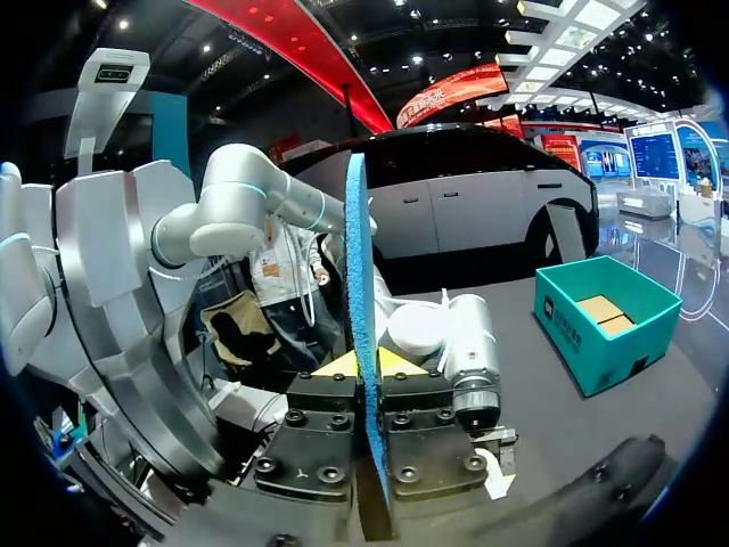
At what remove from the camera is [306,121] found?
198.47 inches

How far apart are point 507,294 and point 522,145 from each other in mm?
2147

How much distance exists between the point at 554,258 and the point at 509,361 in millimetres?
2367

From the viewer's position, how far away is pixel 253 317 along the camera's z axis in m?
1.923

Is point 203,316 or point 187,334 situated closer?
point 187,334

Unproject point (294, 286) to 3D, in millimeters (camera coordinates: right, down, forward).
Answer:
(-435, 138, 1344)

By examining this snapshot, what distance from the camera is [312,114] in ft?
16.444

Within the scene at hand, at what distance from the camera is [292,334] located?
142.5cm

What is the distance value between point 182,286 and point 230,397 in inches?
25.26

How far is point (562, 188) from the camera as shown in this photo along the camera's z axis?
6.417ft

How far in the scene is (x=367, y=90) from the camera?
486.6 cm

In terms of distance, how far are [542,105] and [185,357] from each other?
7634 millimetres

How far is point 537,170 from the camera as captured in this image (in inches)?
78.31

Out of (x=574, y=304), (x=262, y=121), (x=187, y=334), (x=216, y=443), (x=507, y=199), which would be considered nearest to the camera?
(x=574, y=304)

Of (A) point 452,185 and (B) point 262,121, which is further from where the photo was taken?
(B) point 262,121

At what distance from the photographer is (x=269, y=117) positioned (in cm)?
476.6

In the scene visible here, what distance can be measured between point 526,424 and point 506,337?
0.947 ft

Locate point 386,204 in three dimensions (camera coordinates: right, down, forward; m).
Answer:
(0.178, -0.620, 2.528)

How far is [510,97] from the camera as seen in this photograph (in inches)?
169.03

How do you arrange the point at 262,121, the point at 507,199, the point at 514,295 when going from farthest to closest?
the point at 262,121 → the point at 507,199 → the point at 514,295

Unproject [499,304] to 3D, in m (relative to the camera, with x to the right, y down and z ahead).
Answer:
(0.430, 0.140, 0.714)

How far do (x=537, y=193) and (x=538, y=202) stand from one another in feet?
0.328

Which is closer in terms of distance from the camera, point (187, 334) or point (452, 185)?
point (187, 334)
